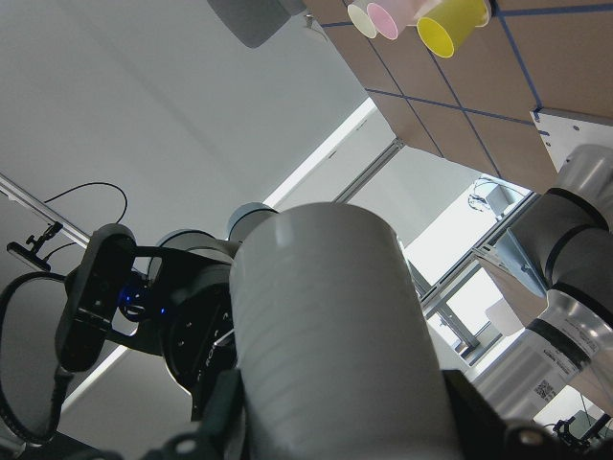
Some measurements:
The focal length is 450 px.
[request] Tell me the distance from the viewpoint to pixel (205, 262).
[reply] 306 mm
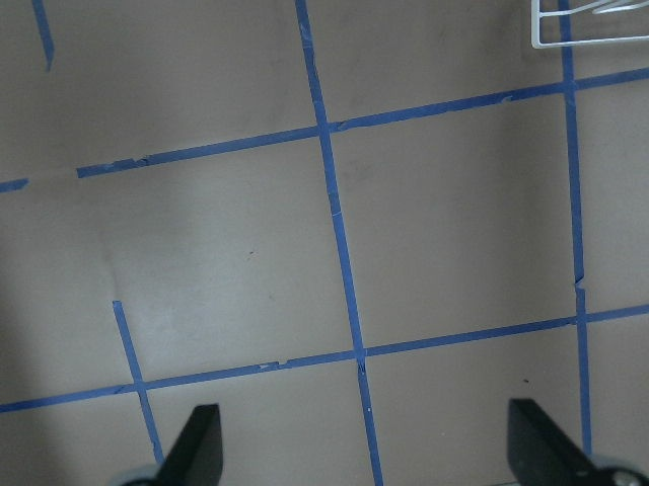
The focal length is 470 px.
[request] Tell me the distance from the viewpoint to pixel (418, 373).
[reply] 519 mm
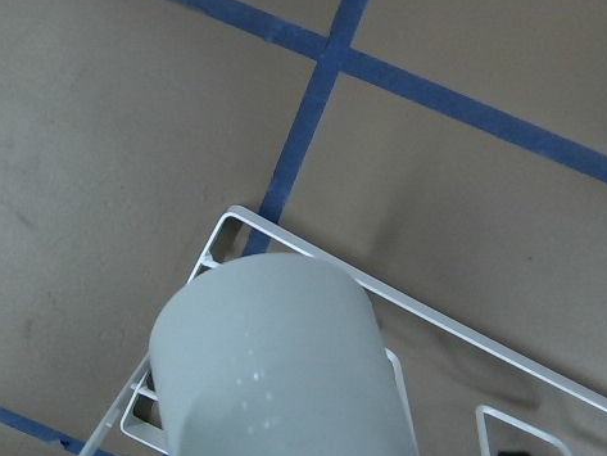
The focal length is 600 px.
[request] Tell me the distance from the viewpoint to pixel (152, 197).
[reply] 272 mm
